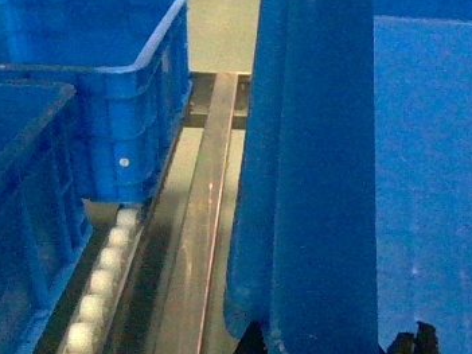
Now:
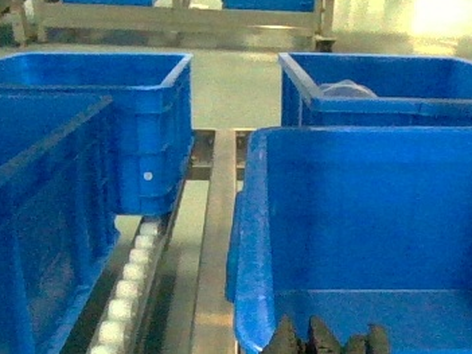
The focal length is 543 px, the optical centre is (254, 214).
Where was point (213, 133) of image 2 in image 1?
[213, 77]
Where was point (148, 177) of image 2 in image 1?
[125, 163]
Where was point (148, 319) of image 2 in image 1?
[117, 332]
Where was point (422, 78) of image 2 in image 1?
hidden
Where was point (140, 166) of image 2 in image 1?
[115, 152]
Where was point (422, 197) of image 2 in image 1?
hidden
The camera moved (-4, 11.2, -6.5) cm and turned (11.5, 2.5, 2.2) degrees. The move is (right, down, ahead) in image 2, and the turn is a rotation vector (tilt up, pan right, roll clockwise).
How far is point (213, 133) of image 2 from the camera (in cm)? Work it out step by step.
Match in image 1: (213, 77)
Lens distortion: small
Corrected for the turn = (213, 77) rotated by (-11.5, -2.5, -2.2) degrees = (188, 190)
Disparity in y = 190 - 133 = 57 px
Pixels from centre = 190 - 214 = -24 px
Depth = (focal length × move down - pixels from centre × move ahead) / disparity = (543 × 11.2 - (-24) × (-6.5)) / 57 = (6081.6 - 156) / 57 = 5925.6 / 57 = 104.0 cm
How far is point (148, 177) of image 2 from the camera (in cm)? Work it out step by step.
Match in image 1: (125, 163)
Lens distortion: small
Corrected for the turn = (125, 163) rotated by (-11.5, -2.5, -2.2) degrees = (100, 278)
Disparity in y = 278 - 177 = 101 px
Pixels from centre = 278 - 214 = 64 px
Depth = (focal length × move down - pixels from centre × move ahead) / disparity = (543 × 11.2 - 64 × (-6.5)) / 101 = (6081.6 - (-416)) / 101 = 6497.6 / 101 = 64.3 cm
